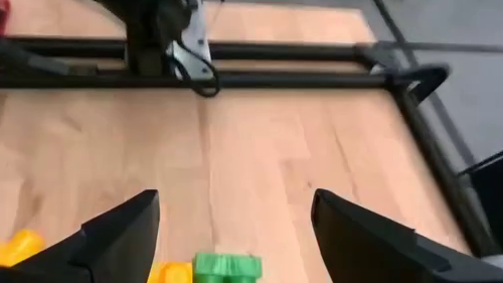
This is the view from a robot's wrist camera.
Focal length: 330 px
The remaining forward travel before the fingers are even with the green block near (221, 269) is 5.8 inches.
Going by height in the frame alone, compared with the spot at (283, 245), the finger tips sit higher.
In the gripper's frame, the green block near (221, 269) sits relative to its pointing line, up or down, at 6.2 inches down.
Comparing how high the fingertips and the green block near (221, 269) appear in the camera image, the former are higher.
